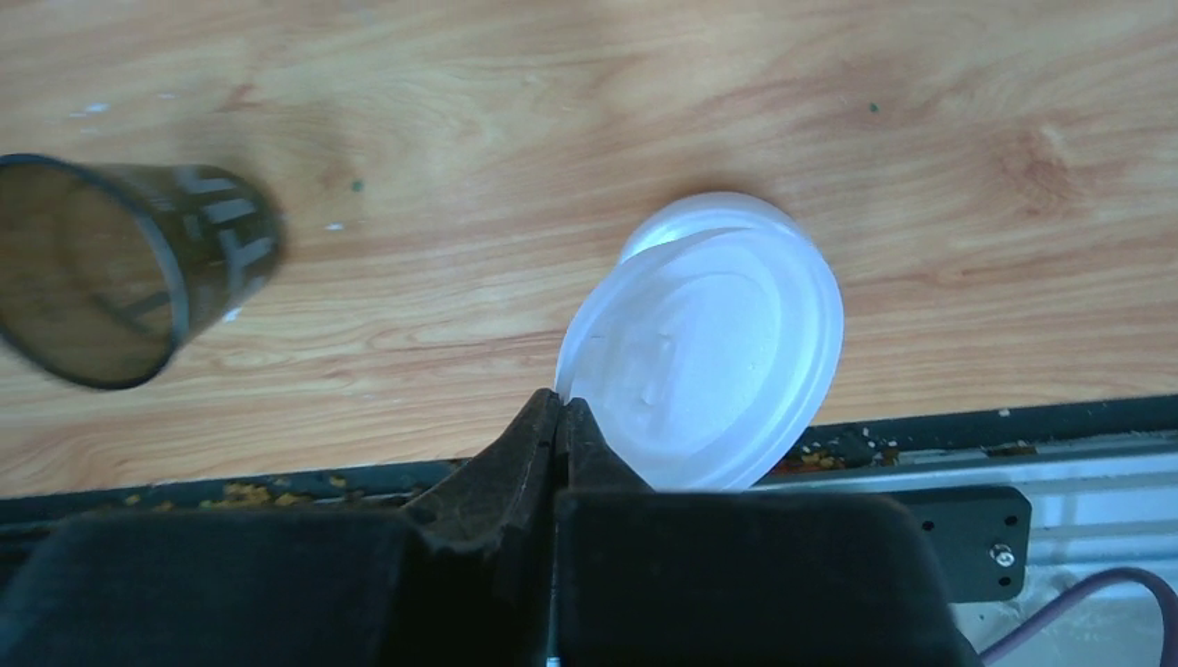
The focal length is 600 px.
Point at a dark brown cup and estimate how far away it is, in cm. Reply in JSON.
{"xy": [84, 249], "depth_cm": 25.6}
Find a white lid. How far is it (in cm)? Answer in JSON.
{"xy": [700, 346], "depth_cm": 16.7}
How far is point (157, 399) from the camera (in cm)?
34.5
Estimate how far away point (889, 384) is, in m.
0.293
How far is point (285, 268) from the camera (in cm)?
30.6
